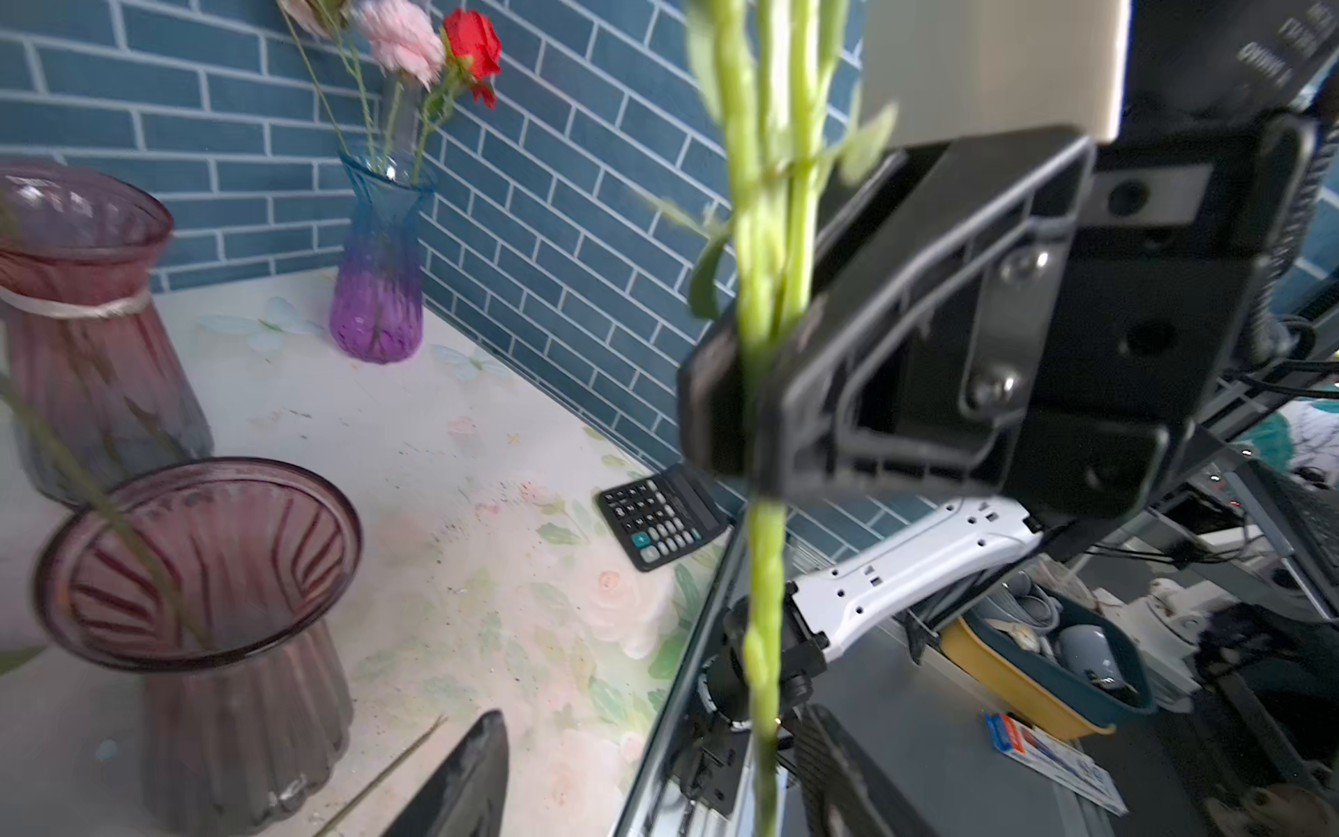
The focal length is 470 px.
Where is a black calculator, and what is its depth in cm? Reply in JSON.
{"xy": [662, 513], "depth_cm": 63.1}
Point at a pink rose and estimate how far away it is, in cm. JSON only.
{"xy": [397, 30], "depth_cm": 47.3}
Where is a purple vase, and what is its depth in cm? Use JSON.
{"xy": [379, 291], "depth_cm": 57.0}
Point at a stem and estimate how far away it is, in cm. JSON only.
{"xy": [118, 524], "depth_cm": 18.7}
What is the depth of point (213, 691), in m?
0.207
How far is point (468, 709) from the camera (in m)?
0.391
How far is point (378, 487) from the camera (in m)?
0.495
